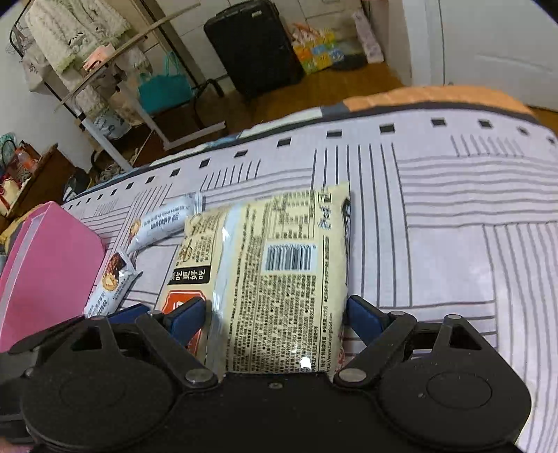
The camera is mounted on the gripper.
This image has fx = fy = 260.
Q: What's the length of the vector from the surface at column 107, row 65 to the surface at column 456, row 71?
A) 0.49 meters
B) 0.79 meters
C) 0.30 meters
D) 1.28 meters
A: D)
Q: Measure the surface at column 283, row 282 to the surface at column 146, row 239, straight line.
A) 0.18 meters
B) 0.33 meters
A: A)
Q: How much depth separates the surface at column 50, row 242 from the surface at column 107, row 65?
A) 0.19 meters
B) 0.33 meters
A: B)
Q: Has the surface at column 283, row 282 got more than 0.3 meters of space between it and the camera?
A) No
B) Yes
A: A)
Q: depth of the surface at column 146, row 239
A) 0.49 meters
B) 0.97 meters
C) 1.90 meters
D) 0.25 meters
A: D)
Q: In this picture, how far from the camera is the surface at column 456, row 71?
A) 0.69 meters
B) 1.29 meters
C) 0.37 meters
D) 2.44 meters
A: A)
